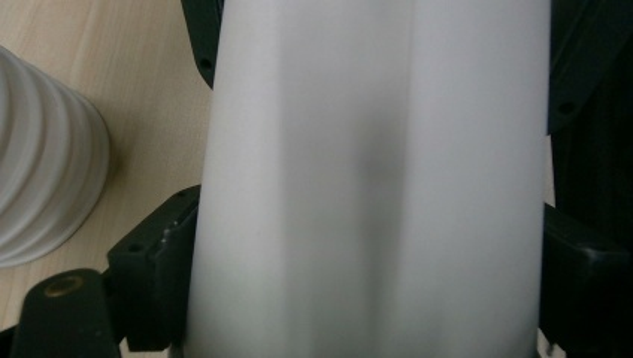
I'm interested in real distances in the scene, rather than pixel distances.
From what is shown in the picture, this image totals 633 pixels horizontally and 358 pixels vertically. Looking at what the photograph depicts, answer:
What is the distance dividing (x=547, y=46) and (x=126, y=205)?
15.9cm

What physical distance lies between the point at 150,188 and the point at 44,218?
0.04 metres

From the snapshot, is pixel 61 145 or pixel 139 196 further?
pixel 139 196

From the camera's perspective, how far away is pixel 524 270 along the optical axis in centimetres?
5.6

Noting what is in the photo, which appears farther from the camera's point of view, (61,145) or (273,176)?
(61,145)

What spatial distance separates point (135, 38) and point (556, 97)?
0.18 meters

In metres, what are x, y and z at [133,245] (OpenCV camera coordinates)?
(-0.035, 0.013, 0.062)

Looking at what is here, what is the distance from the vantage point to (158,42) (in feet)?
0.54

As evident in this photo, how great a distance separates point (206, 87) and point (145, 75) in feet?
0.11

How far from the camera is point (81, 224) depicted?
143 millimetres

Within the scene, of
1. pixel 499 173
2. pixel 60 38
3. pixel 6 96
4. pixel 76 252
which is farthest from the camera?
pixel 60 38

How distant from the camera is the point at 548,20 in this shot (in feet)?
0.19

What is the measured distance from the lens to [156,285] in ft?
0.20

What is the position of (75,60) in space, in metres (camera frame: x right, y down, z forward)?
(-0.123, -0.061, 0.164)

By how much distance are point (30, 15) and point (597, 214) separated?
0.31 m

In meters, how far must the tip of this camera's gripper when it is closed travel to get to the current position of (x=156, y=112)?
0.10

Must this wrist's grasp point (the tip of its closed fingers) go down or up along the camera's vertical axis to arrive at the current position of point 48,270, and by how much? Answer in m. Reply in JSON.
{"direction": "down", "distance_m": 0.033}

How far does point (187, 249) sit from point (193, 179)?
0.08 m

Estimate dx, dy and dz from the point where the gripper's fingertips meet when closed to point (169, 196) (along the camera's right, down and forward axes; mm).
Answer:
(-76, 0, 32)

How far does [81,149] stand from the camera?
0.438 ft

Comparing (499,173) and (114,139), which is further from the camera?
(114,139)

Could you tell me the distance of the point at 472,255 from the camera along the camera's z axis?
0.05m

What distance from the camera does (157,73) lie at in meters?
0.16

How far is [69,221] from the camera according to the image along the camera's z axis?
0.449 ft

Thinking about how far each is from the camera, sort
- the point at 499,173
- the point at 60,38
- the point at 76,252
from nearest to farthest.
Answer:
the point at 499,173 → the point at 76,252 → the point at 60,38

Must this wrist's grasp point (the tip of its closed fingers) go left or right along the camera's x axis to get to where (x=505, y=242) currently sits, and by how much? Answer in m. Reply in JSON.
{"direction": "right", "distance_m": 0.022}

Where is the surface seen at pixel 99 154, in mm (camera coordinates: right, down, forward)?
(-97, -11, 143)
